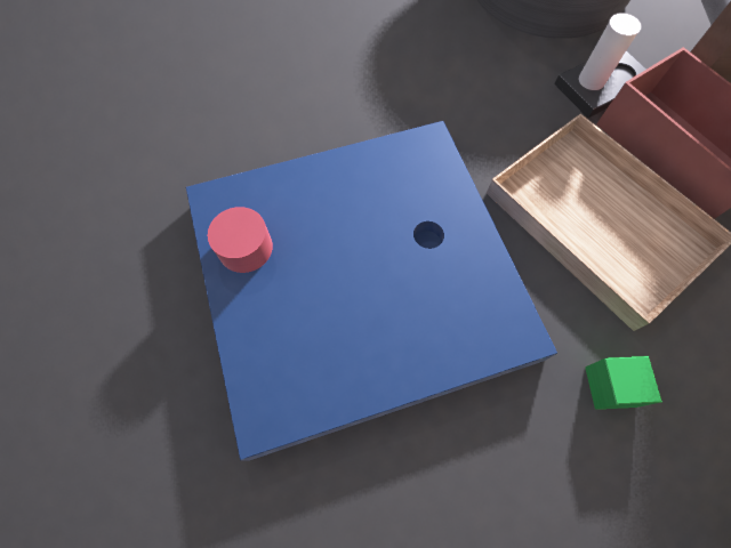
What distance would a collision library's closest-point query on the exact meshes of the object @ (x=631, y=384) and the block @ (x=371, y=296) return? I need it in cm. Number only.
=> 3
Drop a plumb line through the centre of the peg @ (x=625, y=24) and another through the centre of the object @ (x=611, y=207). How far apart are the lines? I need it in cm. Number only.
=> 14
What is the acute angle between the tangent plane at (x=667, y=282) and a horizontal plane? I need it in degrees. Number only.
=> 0
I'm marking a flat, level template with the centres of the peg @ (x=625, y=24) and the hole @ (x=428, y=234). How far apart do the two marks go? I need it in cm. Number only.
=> 22
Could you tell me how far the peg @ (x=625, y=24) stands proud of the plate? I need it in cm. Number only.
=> 6
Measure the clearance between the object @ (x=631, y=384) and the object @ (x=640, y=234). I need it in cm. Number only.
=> 3
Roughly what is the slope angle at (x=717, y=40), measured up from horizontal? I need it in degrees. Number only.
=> 90
